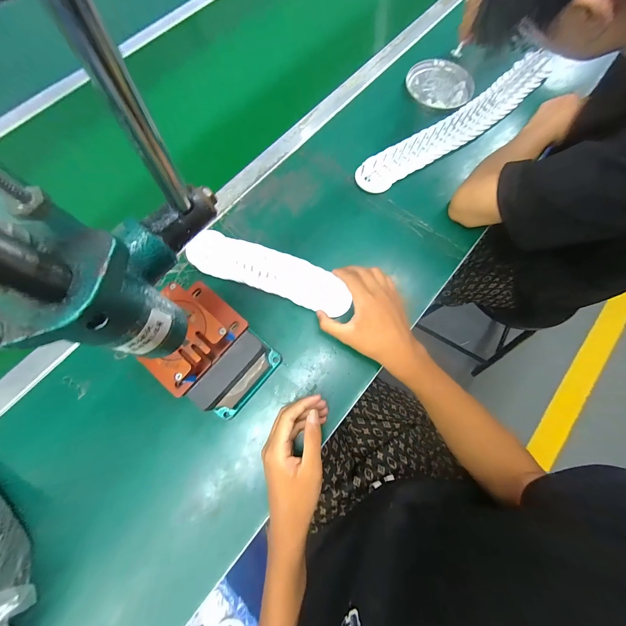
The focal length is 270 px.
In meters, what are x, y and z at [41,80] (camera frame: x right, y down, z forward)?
(-0.983, -0.842, 0.979)

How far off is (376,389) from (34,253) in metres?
0.563

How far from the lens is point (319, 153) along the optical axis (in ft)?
1.580

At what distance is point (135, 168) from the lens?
65.6 centimetres

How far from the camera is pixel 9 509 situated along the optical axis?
30.9 cm

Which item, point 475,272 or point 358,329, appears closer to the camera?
point 358,329

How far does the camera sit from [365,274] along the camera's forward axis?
361 mm

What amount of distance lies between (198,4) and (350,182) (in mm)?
623

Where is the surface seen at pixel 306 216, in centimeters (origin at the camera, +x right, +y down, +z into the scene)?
(-1.1, -15.7, 44.1)

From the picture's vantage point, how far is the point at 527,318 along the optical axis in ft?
2.248

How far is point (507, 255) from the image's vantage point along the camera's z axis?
0.580 m

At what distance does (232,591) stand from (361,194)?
0.662 m

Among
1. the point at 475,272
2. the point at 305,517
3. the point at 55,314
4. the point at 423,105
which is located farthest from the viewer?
the point at 475,272

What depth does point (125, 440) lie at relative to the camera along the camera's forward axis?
0.412 meters

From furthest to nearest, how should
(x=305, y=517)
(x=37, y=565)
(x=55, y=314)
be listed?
(x=37, y=565), (x=305, y=517), (x=55, y=314)

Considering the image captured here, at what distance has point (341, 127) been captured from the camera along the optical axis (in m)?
0.493

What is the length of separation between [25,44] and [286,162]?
4.064 ft

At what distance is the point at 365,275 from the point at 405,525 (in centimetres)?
30.4

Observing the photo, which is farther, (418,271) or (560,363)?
(560,363)

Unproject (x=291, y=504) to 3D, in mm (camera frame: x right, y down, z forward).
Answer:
(-23, 199, 282)

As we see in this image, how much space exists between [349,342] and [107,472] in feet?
1.280

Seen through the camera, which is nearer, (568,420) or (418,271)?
(418,271)

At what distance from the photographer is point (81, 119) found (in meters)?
0.547
